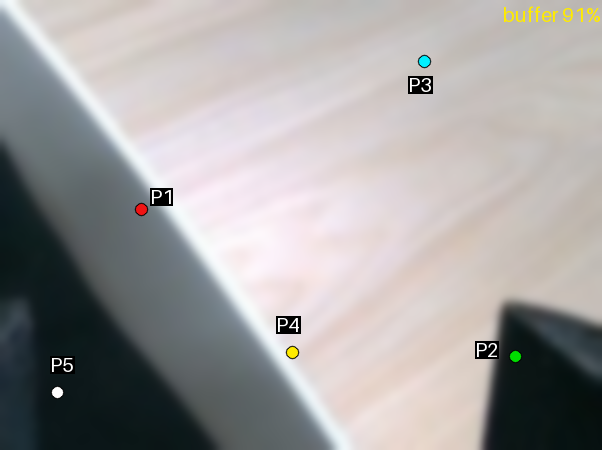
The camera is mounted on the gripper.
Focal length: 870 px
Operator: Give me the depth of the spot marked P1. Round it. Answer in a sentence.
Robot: From where the picture was taken, the spot marked P1 is about 20 cm away.
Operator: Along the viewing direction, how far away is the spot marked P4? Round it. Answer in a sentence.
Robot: The camera sees the spot marked P4 at a depth of 29 cm.
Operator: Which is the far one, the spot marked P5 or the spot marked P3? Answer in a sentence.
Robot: Between the spot marked P5 and the spot marked P3, the one lying at greater depth is the spot marked P3.
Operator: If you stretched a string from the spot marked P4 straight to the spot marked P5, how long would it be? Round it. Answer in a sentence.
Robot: The segment joining the spot marked P4 and the spot marked P5 has a length of 14 cm.
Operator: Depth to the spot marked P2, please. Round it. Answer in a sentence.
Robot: The estimated depth of the spot marked P2 from the camera is 10 cm.
